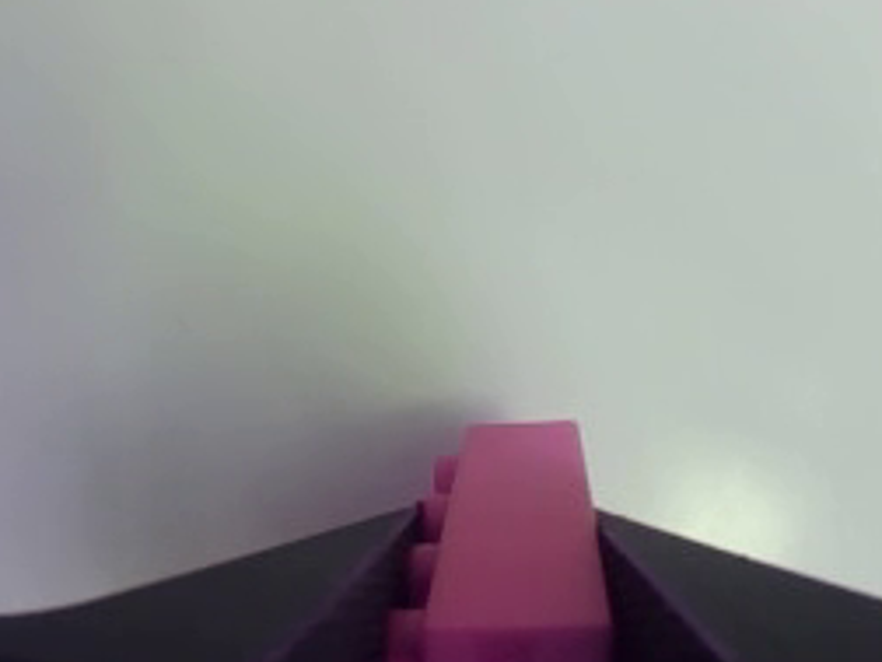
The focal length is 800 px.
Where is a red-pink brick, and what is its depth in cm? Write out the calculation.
Location: (516, 600)
Opposite edges: (421, 630), (607, 630)
Size in pixels = 607 - 421 = 186 px
Real size ≈ 2.2 cm
Depth = focal length × real size / size in pixels = 800 × 2.2 / 186 = 9.5 cm
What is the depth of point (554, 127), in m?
0.16
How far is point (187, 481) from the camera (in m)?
0.14
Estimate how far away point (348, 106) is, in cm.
15.4
